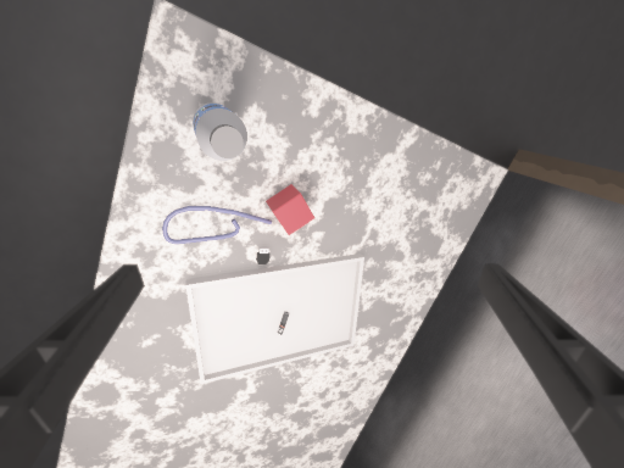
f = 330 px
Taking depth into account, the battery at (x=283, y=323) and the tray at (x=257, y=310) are 2.1 inches apart.
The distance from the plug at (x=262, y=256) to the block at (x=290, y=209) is 4.0 inches.
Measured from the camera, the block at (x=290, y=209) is 18.0 inches away.
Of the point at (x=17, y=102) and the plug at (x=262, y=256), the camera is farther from the point at (x=17, y=102).
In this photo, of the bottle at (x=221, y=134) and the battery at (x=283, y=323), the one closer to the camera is the bottle.
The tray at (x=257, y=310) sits 22.1 inches from the camera.
